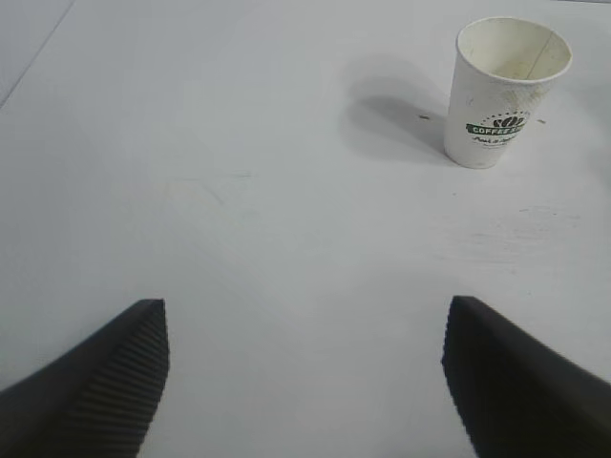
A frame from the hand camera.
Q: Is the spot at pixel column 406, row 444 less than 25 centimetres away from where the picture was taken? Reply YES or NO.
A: NO
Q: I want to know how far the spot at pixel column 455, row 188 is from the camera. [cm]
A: 44.6 centimetres
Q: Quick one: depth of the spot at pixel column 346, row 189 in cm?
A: 44.7 centimetres
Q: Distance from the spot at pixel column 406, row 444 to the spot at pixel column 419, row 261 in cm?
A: 13.9 centimetres
